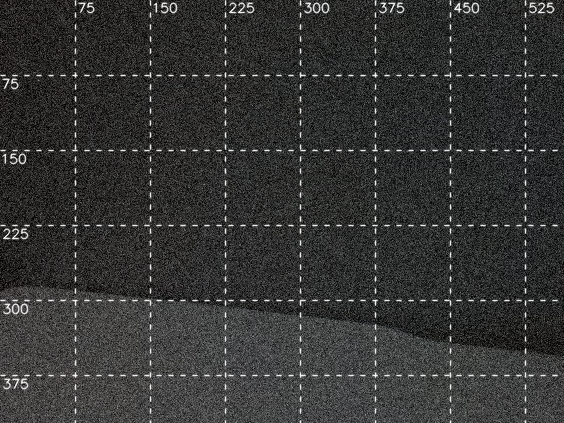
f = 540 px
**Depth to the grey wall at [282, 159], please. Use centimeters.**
54.0 cm

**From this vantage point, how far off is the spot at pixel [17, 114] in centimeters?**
54.8 cm

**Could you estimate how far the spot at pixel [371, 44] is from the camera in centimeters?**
51.0 cm

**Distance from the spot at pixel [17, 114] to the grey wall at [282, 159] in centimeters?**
27.2 cm

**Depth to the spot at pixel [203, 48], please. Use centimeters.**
51.8 cm

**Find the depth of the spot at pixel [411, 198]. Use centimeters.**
54.4 cm

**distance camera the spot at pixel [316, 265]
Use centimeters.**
56.7 cm

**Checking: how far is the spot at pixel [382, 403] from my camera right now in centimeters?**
42.2 cm

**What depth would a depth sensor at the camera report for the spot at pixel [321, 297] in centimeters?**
57.6 cm

